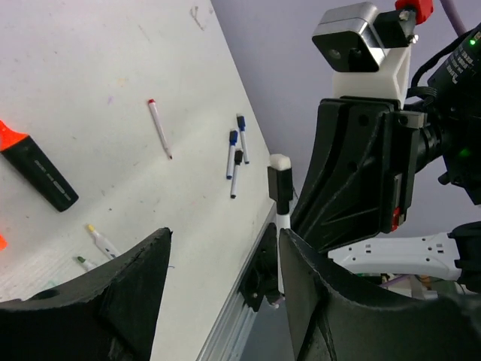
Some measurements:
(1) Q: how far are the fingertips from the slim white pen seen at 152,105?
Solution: Around 12.6 in to the slim white pen seen at 152,105.
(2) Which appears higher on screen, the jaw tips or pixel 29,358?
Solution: The jaw tips are higher in the photo.
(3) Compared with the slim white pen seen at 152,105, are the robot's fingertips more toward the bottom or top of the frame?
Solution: The robot's fingertips are closer to the bottom edge than the slim white pen seen at 152,105.
